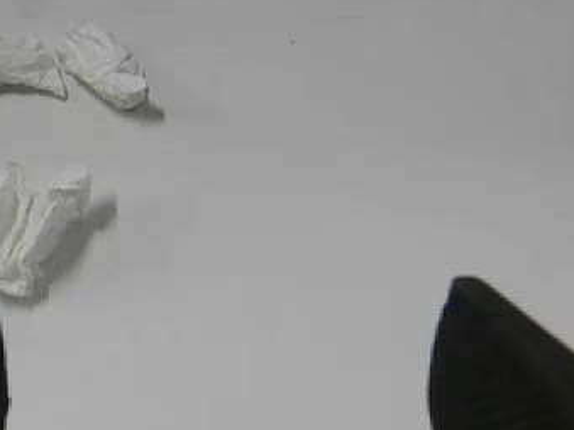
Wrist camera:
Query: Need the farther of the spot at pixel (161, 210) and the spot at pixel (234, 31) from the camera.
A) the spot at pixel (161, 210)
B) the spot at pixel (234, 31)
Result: B) the spot at pixel (234, 31)
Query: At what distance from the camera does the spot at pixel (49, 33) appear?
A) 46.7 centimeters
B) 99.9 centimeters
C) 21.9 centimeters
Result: A) 46.7 centimeters
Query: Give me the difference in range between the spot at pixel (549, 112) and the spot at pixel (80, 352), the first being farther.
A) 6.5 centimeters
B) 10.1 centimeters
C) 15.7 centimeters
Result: B) 10.1 centimeters
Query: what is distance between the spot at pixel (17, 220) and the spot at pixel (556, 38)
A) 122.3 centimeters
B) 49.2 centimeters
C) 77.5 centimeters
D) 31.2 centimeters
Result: D) 31.2 centimeters
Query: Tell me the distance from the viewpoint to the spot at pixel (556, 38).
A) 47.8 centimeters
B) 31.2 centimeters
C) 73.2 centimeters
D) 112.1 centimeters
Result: A) 47.8 centimeters
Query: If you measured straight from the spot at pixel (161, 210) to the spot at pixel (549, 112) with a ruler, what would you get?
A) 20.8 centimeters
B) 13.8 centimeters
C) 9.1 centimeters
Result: A) 20.8 centimeters
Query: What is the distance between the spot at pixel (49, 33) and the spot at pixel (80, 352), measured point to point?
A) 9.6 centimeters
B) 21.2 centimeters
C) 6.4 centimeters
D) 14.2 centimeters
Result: B) 21.2 centimeters
